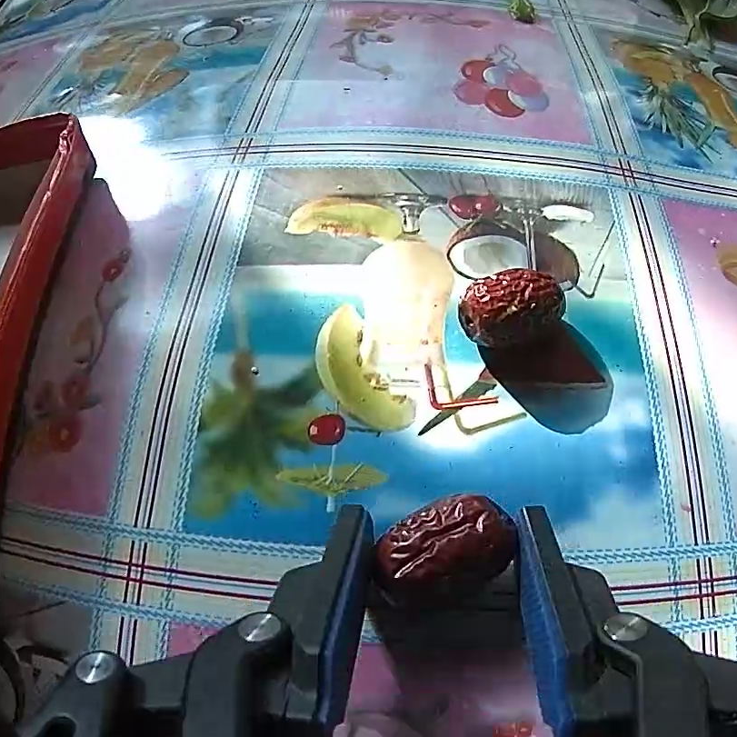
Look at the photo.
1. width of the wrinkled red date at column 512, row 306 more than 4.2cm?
Nope
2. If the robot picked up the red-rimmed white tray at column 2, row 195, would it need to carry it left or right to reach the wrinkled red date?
right
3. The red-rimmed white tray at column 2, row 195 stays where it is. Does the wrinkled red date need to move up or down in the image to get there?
up
